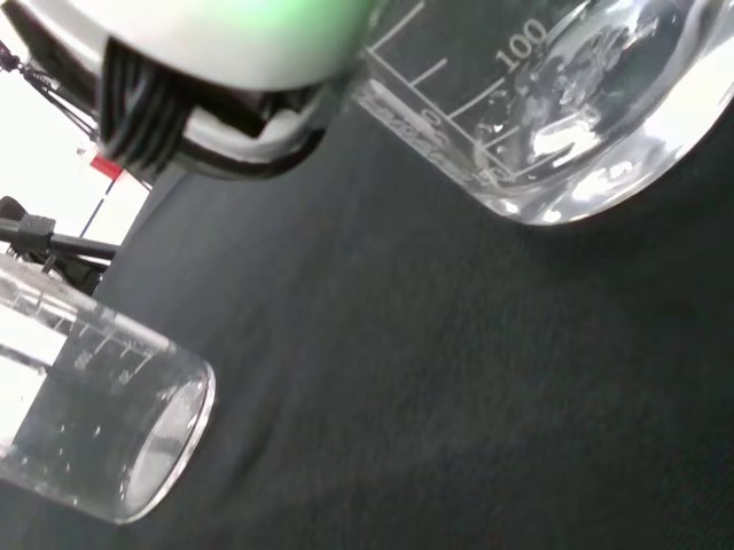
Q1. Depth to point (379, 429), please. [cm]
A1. Around 15.3 cm.

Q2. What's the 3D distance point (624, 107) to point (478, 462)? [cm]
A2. Around 6.6 cm.

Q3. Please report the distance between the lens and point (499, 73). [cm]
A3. Around 11.8 cm.

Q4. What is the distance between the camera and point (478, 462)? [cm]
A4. Around 12.2 cm.

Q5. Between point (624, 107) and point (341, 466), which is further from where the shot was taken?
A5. Point (341, 466).

